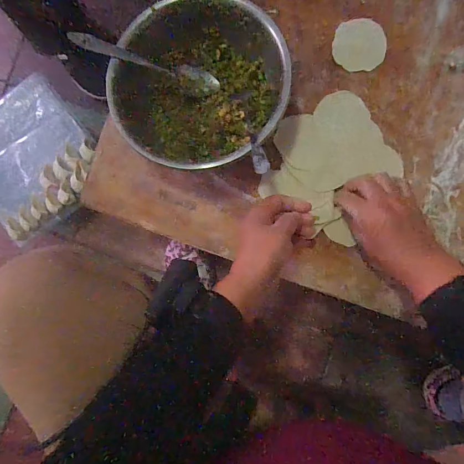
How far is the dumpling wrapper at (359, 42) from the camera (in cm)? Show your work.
Endpoints: (331, 45), (387, 45)
Real size ~ 7.9 cm
Apparent size = 387 - 331 = 56 px
Focal length ~ 330 px
Depth = focal length * real size / apparent size = 330 * 7.9 / 56 = 46.6 cm
